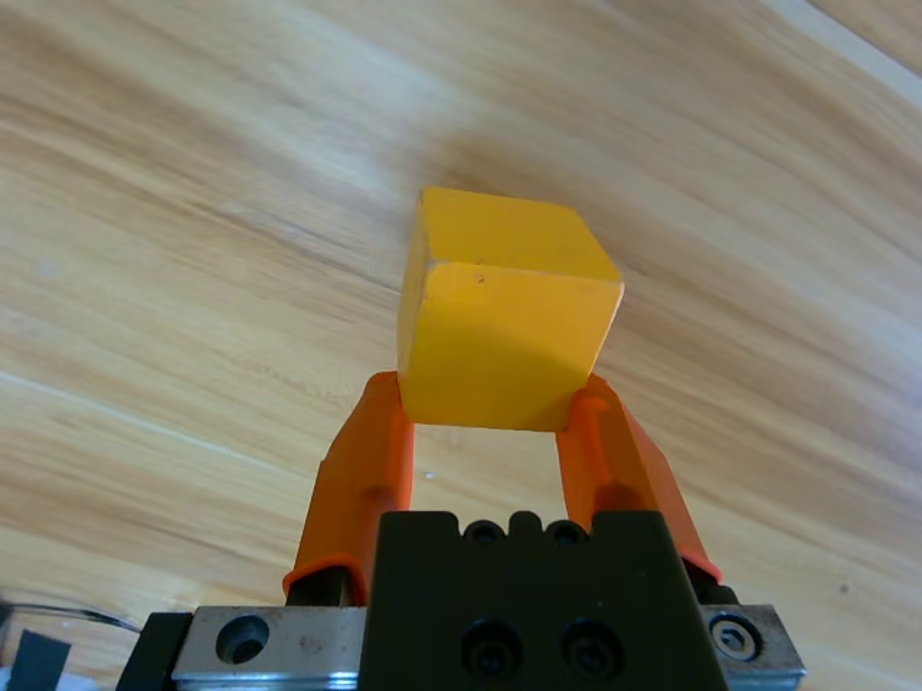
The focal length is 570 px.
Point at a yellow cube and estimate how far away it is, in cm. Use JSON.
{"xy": [513, 291], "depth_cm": 10.5}
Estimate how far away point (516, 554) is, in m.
0.076
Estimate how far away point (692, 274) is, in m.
0.186
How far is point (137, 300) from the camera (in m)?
0.193
